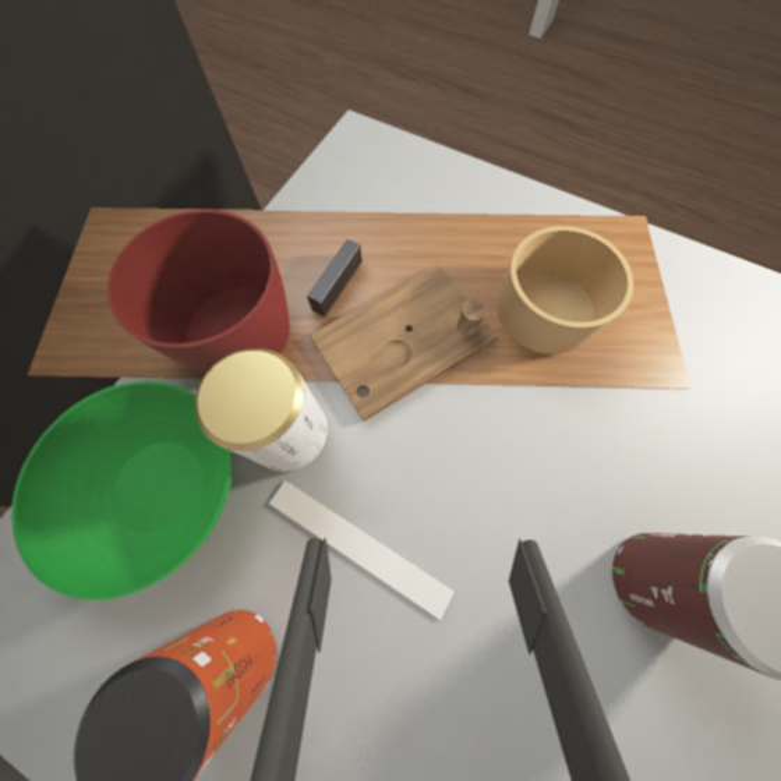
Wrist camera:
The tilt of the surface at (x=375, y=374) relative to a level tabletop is 0°.
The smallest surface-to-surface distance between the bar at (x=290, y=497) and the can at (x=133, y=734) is 2.9 inches.
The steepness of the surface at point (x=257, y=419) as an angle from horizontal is 0°.
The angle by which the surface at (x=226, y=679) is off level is 90°.
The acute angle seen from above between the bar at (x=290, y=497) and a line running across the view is 31°.
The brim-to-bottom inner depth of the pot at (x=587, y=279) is 2.2 inches.
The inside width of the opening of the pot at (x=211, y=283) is 5.0 inches.
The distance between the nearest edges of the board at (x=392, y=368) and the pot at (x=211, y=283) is 0.8 inches.
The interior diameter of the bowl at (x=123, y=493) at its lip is 6.3 inches.
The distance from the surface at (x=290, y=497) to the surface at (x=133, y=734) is 6.8 inches.
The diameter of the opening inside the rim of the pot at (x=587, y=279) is 4.0 inches.
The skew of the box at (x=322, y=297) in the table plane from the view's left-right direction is 62°.
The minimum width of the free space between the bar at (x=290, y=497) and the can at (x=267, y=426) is 0.3 inches.
